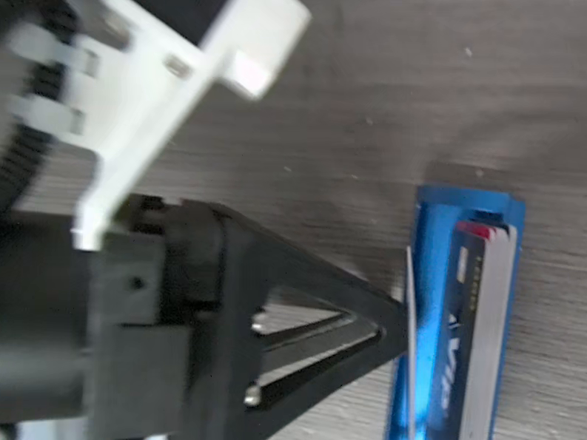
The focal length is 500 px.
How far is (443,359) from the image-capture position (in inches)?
6.47

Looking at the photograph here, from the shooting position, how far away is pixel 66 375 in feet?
0.49

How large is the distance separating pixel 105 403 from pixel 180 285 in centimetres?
3.1

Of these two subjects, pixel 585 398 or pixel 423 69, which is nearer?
pixel 585 398

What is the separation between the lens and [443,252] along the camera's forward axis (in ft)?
0.58

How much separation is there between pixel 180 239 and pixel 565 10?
0.526 ft

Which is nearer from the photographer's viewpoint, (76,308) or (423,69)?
(76,308)

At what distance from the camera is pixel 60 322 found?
0.15 meters

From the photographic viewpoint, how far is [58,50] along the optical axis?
0.17 metres

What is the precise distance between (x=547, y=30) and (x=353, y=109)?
0.09m

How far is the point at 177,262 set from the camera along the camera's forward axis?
147mm

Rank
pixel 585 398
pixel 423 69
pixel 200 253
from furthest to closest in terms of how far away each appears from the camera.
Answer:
1. pixel 423 69
2. pixel 585 398
3. pixel 200 253

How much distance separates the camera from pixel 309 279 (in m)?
0.16

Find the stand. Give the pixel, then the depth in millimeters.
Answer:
(428, 211), 186 millimeters

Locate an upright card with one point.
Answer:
[409, 378]

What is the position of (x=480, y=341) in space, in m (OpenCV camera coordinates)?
(0.060, 0.037, 0.151)

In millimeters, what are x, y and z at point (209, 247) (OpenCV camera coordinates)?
(-21, 7, 148)

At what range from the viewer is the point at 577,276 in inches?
6.81
